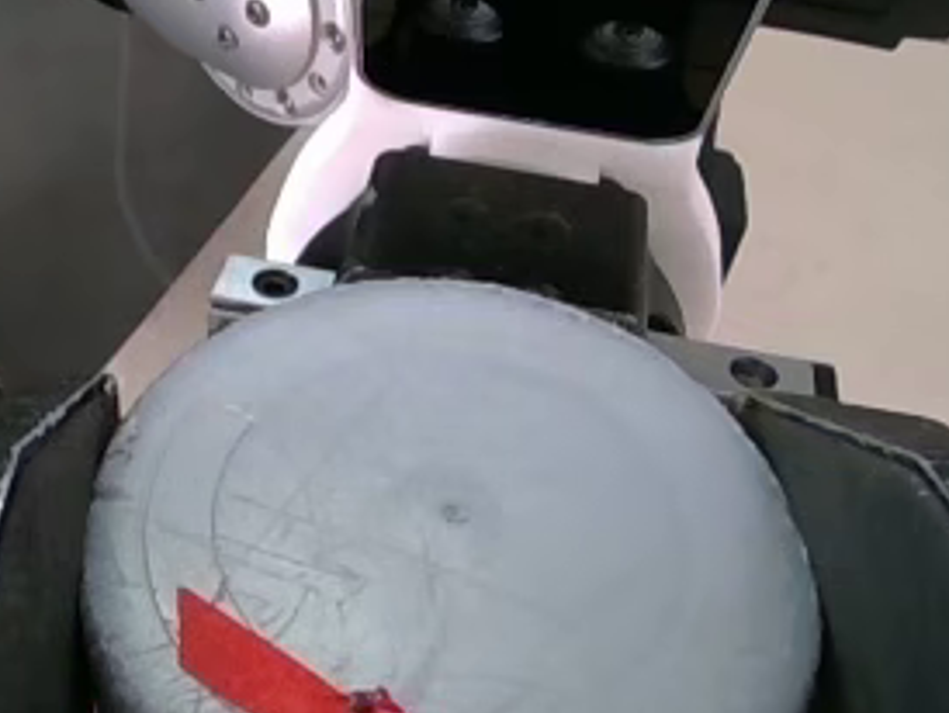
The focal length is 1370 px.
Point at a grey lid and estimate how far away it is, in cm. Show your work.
Position in the image: (448, 486)
Edges: (88, 614), (815, 614)
Size in the image = 815 - 88 = 727 px
Physical size ~ 4.5 cm
Distance from the camera = focal length * physical size / size in the image = 1370 * 4.5 / 727 = 8.5 cm
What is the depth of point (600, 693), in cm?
7.9
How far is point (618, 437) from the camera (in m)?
0.093
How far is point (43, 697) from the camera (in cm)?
7.5
